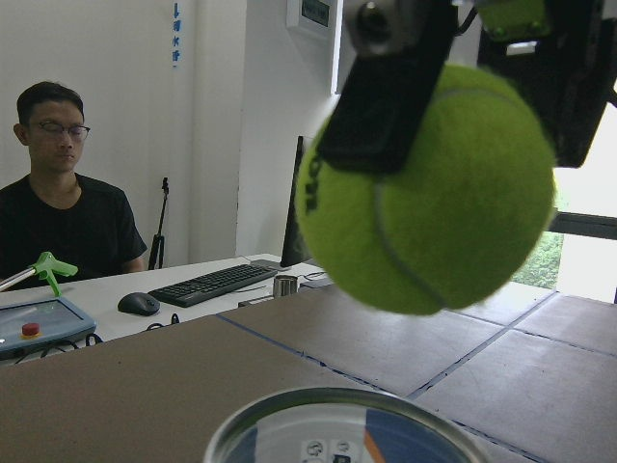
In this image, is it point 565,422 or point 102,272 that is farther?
point 102,272

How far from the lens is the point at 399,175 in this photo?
0.16 metres

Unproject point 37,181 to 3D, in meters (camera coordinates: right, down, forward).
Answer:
(-0.858, -0.165, 1.412)

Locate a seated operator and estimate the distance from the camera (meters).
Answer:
(63, 203), 1.446 meters

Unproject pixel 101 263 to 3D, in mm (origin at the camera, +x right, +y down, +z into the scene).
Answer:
(-696, 100, 1506)

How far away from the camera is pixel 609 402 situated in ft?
1.94

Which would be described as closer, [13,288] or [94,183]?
[13,288]

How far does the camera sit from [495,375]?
651mm

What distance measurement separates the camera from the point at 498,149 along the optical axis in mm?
157

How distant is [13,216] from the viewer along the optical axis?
1341 mm

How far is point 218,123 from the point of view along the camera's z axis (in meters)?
2.54

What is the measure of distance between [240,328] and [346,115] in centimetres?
65.8

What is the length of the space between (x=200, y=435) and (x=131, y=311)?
28.07 inches

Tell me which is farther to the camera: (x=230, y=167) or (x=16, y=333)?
(x=230, y=167)

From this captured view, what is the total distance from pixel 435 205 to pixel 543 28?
121 mm

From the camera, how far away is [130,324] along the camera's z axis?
1027mm

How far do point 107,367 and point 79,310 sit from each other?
47.8 centimetres

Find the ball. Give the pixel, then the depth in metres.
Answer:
(434,192), 0.155 metres

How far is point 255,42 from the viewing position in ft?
8.03
